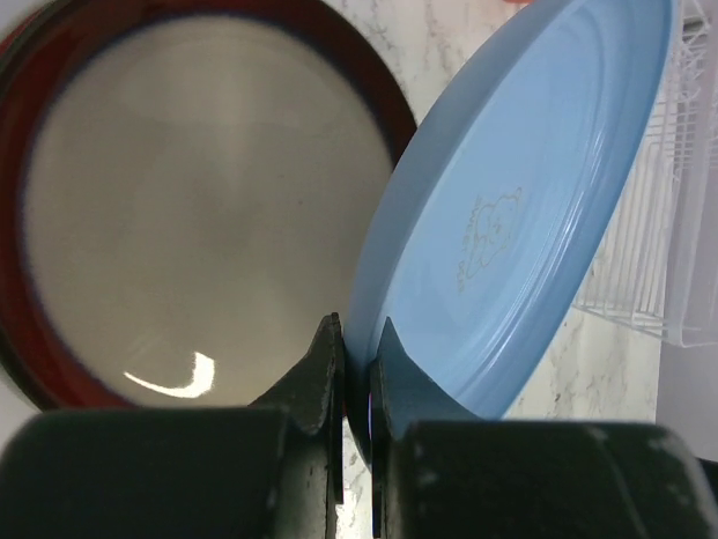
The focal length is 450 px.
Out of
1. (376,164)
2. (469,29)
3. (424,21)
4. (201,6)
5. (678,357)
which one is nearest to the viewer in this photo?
(201,6)

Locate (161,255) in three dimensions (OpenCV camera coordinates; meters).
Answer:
(-0.082, -0.006, 0.188)

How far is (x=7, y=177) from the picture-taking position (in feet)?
0.481

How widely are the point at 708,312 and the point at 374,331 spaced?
0.843 meters

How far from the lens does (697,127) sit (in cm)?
69.3

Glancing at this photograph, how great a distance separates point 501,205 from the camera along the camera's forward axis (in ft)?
0.589

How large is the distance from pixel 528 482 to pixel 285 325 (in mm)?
209

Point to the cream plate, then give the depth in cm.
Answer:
[208, 208], 20.3 cm

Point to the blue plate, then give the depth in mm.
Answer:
[532, 208], 207 mm

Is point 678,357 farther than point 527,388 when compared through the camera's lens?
Yes

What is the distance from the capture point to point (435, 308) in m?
0.169

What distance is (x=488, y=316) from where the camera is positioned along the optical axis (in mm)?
215

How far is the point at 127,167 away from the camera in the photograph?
0.177 m

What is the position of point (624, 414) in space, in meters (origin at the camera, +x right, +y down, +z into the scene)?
(0.388, 0.212, 0.651)

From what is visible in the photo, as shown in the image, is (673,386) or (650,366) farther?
(673,386)

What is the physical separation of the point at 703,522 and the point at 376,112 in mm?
244

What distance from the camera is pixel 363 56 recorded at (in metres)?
0.236

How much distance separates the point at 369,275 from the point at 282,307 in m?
0.135

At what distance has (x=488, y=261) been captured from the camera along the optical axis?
0.192 m
